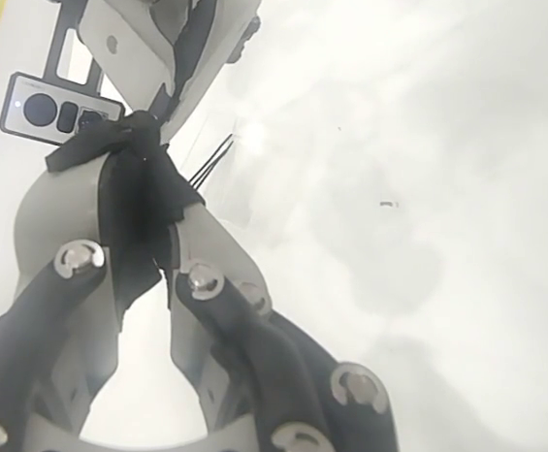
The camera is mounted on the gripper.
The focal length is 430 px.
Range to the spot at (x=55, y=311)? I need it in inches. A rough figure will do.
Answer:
3 in.
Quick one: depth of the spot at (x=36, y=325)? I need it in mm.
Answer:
73 mm.
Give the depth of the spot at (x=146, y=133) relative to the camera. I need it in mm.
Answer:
116 mm.
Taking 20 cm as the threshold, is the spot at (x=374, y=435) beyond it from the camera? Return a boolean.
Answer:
False
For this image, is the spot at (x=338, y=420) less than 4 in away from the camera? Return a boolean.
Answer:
True
